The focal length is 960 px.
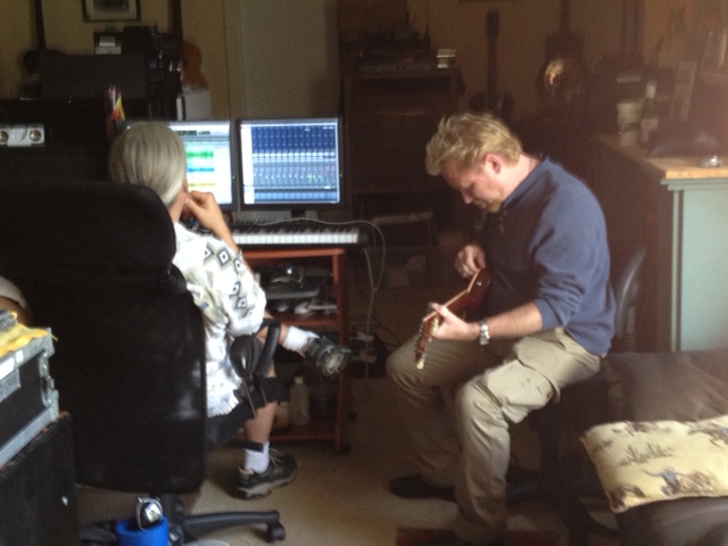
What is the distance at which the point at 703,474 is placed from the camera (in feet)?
6.01

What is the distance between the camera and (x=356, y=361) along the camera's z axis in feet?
11.7

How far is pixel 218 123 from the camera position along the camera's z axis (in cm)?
313

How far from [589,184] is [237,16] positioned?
244 cm

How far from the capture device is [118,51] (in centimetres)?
359

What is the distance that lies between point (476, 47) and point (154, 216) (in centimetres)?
382

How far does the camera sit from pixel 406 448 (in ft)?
10.2

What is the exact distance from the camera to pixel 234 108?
212 inches

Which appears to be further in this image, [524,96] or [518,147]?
[524,96]

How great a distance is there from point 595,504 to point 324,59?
3521mm

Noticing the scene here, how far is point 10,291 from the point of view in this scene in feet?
6.80

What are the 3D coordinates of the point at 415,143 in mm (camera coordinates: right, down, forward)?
(270, -675, 5008)

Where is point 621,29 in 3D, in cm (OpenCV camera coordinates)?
(140, -133, 522)

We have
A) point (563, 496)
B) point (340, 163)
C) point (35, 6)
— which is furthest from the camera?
point (35, 6)

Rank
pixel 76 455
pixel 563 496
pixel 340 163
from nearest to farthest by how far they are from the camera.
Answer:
pixel 76 455
pixel 563 496
pixel 340 163

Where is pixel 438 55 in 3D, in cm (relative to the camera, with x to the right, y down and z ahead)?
(39, -113, 495)

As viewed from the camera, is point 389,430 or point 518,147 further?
point 389,430

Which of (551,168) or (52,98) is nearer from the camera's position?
(551,168)

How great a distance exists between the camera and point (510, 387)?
7.64 feet

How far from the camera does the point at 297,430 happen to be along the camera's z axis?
3.10 metres

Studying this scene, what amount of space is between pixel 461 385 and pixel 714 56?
1.43 metres

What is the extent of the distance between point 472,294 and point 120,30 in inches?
128

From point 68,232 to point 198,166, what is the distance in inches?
50.2
